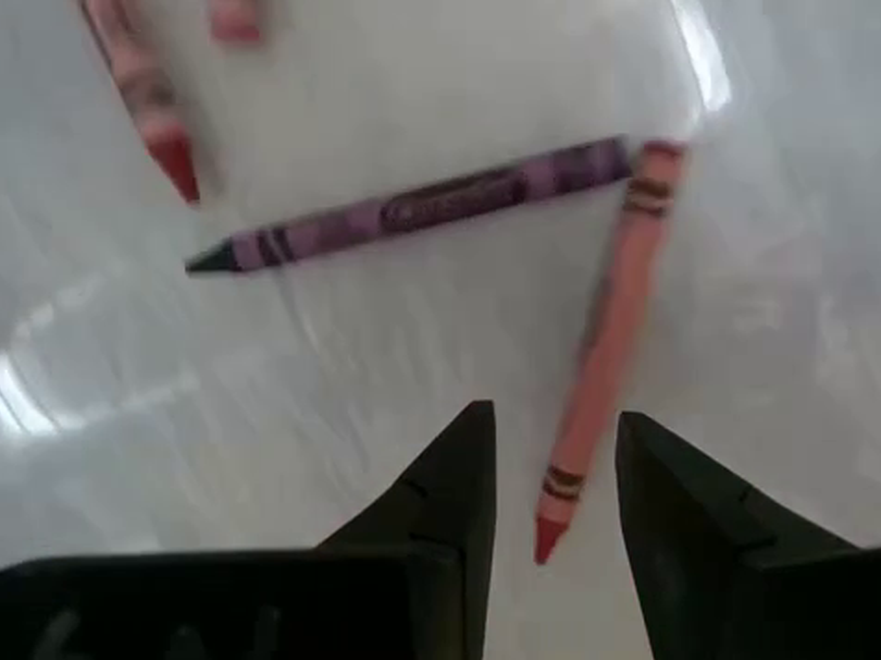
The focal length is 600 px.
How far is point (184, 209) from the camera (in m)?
0.125
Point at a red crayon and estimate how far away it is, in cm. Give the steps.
Pixel: (620, 298)
Edges: (550, 553), (666, 144)
Span in the image = √((666 - 550)² + (553 - 144)²) = 425 px
Physical span ≈ 8.8 cm
Depth = focal length × physical span / span in the image = 600 × 8.8 / 425 = 12.4 cm
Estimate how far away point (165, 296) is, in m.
0.128
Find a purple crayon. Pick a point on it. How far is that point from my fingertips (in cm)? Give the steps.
Where the fingertips would meet: pixel (561, 438), depth ≈ 10.9 cm
Purple crayon: pixel (572, 169), depth ≈ 11.6 cm
Ahead = object depth - fingertip depth = 11.6 - 10.9 = 0.7 cm
Right of the fingertips ≈ 0.3 cm
Down from the fingertips ≈ -5.1 cm
Straight-line distance = √(ahead² + right² + down²) = √(0.7² + 0.3² + (-5.1)²) = 5.2 cm
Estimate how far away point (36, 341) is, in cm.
13.2
